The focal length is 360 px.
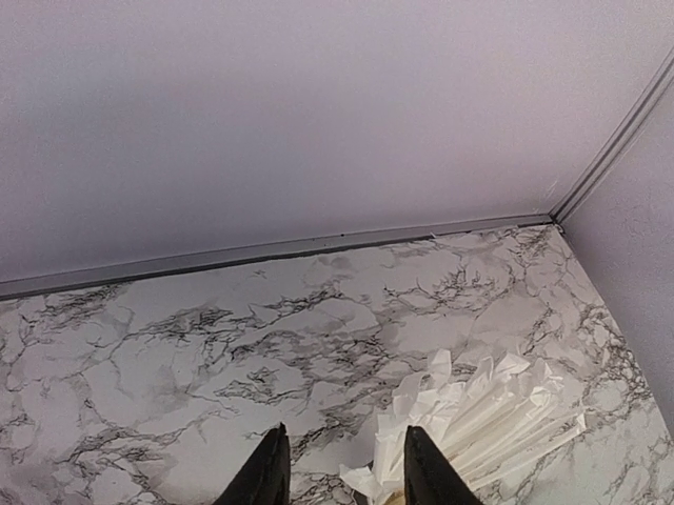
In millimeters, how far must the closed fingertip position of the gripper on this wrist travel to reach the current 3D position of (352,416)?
299

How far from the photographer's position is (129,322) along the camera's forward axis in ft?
1.195

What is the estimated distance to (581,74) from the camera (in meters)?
0.394

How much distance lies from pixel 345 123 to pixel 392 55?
0.092m

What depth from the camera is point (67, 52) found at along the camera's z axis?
0.196 m

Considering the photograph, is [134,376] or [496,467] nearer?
[496,467]

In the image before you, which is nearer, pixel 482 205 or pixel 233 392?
pixel 233 392

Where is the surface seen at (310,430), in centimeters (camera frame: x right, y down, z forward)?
(-3.5, 18.1, 34.6)

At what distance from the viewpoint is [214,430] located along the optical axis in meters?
0.321

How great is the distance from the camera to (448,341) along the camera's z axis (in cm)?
45.2

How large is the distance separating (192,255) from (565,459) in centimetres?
58.9

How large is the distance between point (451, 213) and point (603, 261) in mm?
402

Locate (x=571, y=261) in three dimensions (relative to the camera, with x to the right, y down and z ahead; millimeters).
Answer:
(467, 4, 628)

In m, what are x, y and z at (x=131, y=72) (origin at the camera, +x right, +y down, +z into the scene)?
(-0.183, -0.161, 0.239)

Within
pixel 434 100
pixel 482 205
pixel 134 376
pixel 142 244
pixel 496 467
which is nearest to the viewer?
pixel 496 467

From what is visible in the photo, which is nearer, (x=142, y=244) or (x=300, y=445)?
(x=300, y=445)

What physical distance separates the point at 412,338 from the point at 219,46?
391 mm

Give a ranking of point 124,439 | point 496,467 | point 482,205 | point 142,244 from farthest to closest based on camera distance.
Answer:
point 482,205 > point 142,244 > point 124,439 > point 496,467

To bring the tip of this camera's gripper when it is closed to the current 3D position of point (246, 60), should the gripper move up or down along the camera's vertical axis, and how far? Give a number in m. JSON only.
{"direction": "up", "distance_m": 0.230}

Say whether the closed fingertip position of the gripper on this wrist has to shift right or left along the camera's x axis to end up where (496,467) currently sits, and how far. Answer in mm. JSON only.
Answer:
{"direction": "right", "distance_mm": 116}

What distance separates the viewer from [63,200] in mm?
306

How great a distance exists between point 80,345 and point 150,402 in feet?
0.374

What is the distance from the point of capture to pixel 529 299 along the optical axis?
0.535 metres

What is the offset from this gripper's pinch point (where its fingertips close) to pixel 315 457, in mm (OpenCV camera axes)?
(-30, 152, 237)

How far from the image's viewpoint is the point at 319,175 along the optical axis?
424 mm

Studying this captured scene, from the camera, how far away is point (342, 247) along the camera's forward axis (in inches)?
20.13

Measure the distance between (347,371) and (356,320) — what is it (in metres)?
0.070
